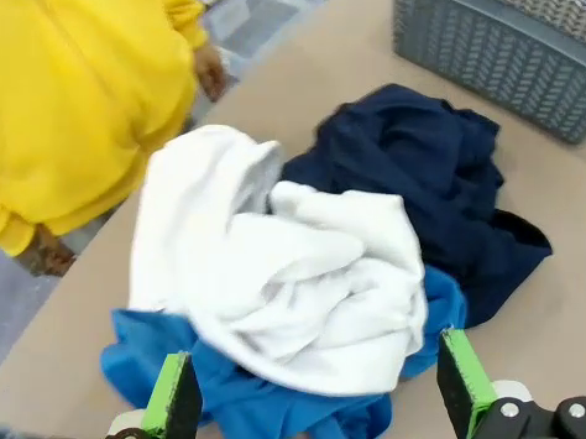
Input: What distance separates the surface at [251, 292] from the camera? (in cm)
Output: 24.9 centimetres
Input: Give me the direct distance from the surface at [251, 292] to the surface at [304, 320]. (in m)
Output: 0.035 metres
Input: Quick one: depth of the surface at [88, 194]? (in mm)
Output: 551 millimetres
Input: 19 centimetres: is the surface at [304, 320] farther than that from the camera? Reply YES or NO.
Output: YES
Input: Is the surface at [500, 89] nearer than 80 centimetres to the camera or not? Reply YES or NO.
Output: YES
